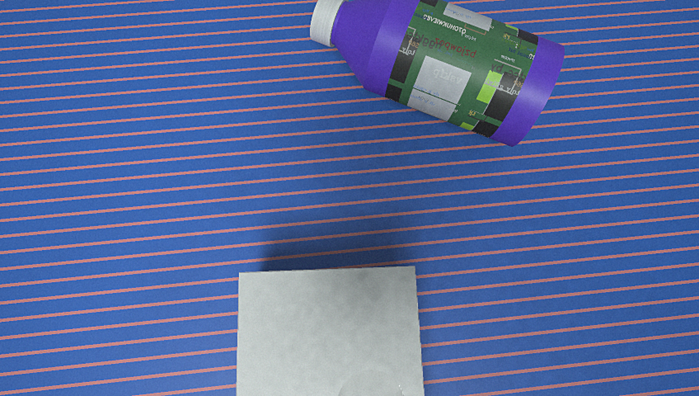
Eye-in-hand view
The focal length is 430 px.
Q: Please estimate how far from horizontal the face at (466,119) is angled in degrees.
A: 85
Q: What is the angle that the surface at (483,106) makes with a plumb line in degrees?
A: 30
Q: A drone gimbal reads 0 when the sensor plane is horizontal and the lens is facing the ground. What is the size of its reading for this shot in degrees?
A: 14
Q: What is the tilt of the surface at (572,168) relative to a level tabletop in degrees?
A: 0
